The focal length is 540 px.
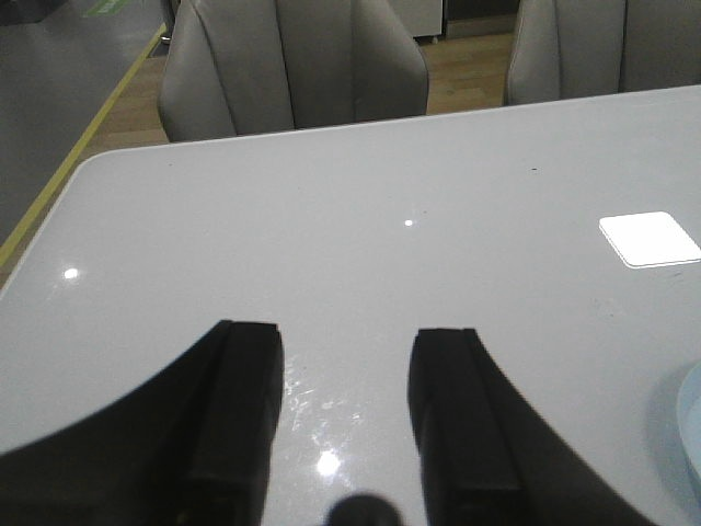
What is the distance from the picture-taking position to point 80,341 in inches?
20.60

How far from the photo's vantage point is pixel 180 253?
0.620 meters

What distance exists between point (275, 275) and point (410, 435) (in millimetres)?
234

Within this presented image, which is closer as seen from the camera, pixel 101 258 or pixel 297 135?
pixel 101 258

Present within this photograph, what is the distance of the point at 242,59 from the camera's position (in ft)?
3.315

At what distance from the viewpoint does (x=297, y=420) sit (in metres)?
0.430

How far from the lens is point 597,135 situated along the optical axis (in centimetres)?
74.4

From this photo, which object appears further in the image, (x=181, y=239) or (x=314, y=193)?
(x=314, y=193)

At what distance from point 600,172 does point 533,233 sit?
0.517 ft

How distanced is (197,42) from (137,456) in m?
1.022

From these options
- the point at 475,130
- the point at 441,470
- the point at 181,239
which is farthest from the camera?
the point at 475,130

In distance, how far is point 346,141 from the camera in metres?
0.795

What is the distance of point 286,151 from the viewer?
0.788m

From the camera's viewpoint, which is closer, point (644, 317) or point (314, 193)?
point (644, 317)

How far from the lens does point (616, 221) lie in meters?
0.592

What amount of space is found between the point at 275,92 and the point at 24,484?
104.6cm

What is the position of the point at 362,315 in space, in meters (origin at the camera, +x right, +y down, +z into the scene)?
(0.010, 0.073, 0.515)

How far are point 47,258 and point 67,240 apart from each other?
34mm

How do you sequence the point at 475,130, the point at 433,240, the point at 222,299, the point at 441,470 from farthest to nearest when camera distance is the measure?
the point at 475,130
the point at 433,240
the point at 222,299
the point at 441,470

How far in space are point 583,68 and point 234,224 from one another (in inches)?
27.22

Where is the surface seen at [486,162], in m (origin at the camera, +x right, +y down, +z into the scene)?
(0.180, -0.101, 0.715)

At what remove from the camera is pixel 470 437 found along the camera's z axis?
0.081m

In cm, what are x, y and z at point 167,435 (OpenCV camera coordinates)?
(-2.5, 2.7, 7.4)
